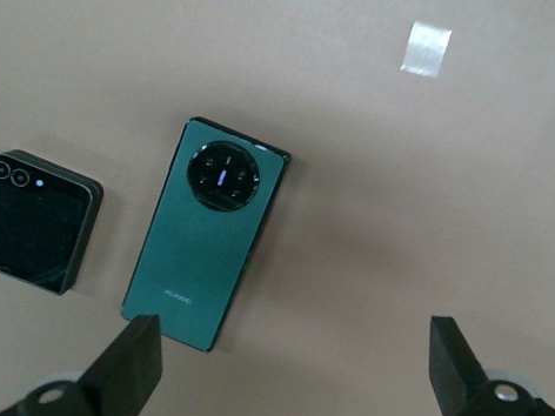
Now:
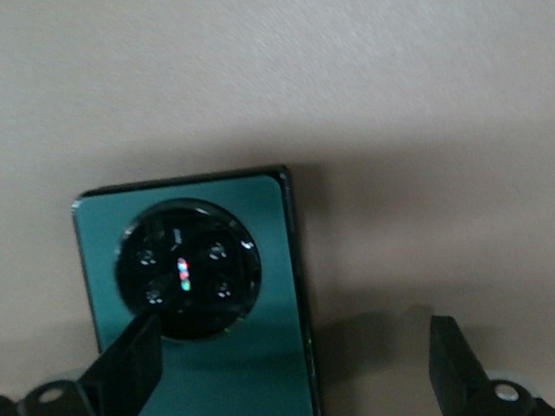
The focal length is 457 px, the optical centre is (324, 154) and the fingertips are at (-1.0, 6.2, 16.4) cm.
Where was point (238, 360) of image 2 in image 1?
[222, 227]
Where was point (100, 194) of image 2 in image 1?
[203, 122]
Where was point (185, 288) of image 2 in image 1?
[218, 184]
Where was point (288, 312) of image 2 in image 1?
[255, 220]
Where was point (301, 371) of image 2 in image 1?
[243, 254]
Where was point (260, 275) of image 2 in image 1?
[254, 196]
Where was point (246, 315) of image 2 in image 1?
[237, 209]
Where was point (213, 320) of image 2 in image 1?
[223, 204]
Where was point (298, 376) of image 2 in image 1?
[240, 255]
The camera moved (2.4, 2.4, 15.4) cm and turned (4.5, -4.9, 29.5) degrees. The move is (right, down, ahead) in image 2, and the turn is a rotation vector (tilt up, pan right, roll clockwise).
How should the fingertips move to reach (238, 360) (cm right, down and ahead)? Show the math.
Same point in image 1: (222, 227)
Lens distortion: small
With the camera's turn undone = (222, 227) rotated by (-4.5, 4.9, -29.5) degrees = (317, 293)
Parallax in x = 317 - 238 = 79 px
Pixels from centre = 317 - 324 = -7 px
Depth = (focal length × move right - pixels from centre × move ahead) / parallax = (457 × 2.4 - (-7) × 15.4) / 79 = (1096.8 - (-107.8)) / 79 = 1204.6 / 79 = 15.2 cm
Right of the camera = (x - centre x) × depth / focal length = (238 - 324) × 15.2 / 457 = -2.9 cm
Down from the camera = (y - centre y) × depth / focal length = (360 - 154) × 15.2 / 457 = 6.9 cm
Offset = (right, down, depth) - fingertips = (-2.9, 6.9, 15.2) - (-1.0, 6.2, 16.4) = (-1.9, 0.7, -1.2) cm
Between the fingers? yes
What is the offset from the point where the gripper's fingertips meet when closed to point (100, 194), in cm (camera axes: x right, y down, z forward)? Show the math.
Same point in image 1: (203, 122)
Lens distortion: small
With the camera's turn undone = (203, 122) rotated by (-4.5, 4.9, -29.5) degrees = (251, 210)
Parallax in x = 251 - 100 = 151 px
Pixels from centre = 251 - 324 = -73 px
Depth = (focal length × move right - pixels from centre × move ahead) / parallax = (457 × 2.4 - (-73) × 15.4) / 151 = (1096.8 - (-1124.2)) / 151 = 2221 / 151 = 14.7 cm
Right of the camera = (x - centre x) × depth / focal length = (100 - 324) × 14.7 / 457 = -7.2 cm
Down from the camera = (y - centre y) × depth / focal length = (194 - 154) × 14.7 / 457 = 1.3 cm
Offset = (right, down, depth) - fingertips = (-7.2, 1.3, 14.7) - (-1.0, 6.2, 16.4) = (-6.2, -4.9, -1.7) cm
Between the fingers? no
